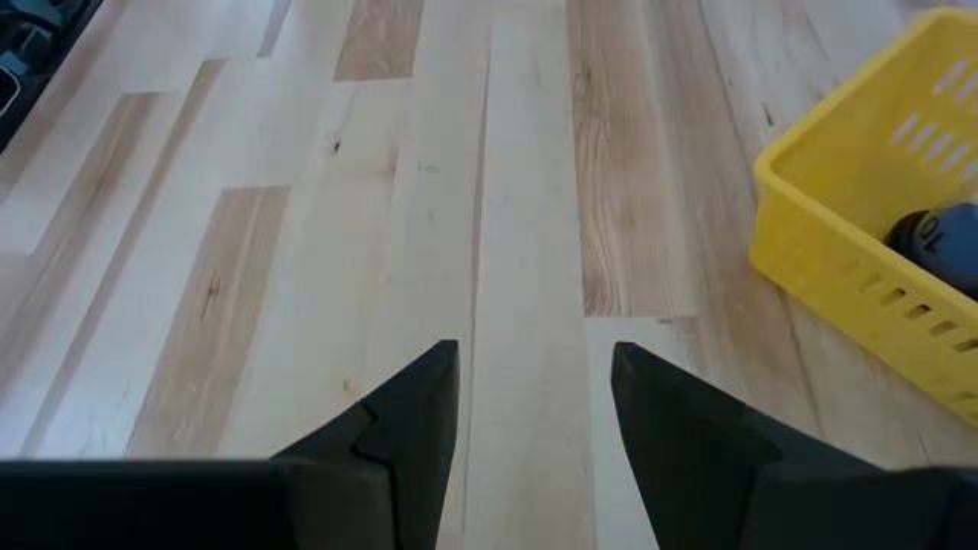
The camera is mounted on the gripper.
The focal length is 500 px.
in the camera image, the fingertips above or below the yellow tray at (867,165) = below
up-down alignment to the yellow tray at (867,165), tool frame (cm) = up: 2.6
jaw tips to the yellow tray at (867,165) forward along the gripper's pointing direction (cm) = 12.3
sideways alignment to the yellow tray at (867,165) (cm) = right: 15.3
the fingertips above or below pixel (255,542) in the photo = above
